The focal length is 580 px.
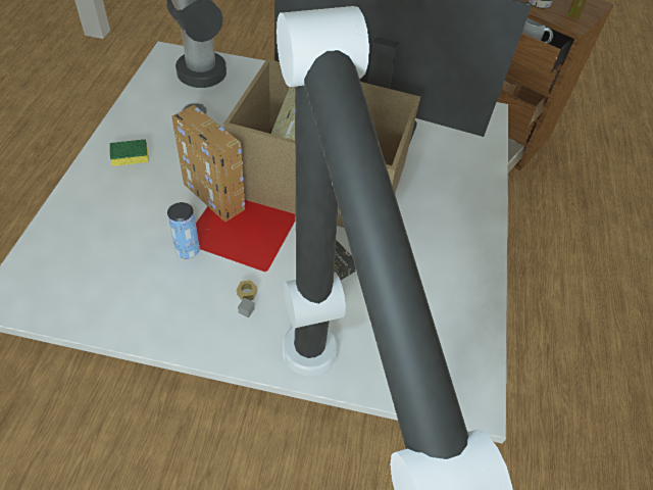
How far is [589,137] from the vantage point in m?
2.655

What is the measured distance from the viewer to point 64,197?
137.0 centimetres

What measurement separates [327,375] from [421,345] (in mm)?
596

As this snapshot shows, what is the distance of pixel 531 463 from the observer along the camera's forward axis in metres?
1.699

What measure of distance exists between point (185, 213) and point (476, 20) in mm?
757

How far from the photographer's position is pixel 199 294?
1.228 m

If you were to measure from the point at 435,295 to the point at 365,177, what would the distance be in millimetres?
712

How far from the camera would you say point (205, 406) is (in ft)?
5.709

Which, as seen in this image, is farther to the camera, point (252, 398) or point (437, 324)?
point (252, 398)

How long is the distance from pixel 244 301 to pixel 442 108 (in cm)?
70.7

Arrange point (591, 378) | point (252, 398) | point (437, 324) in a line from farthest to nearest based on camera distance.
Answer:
point (591, 378) → point (252, 398) → point (437, 324)

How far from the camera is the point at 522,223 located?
2.294m

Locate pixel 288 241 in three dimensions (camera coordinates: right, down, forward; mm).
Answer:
(-88, -8, 1333)

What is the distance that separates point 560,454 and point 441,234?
2.782 ft

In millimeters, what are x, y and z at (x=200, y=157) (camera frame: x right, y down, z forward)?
(-274, -190, 1259)

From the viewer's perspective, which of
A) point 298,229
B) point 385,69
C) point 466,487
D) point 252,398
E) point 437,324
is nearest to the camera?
point 466,487

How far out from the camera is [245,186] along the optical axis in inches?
53.70

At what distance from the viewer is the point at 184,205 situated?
3.933 ft

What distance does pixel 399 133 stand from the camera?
1427mm

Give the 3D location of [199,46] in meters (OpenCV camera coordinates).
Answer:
(-0.348, -0.544, 1.588)

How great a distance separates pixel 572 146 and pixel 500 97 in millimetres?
598

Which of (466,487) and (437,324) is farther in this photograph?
(437,324)

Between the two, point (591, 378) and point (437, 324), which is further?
point (591, 378)
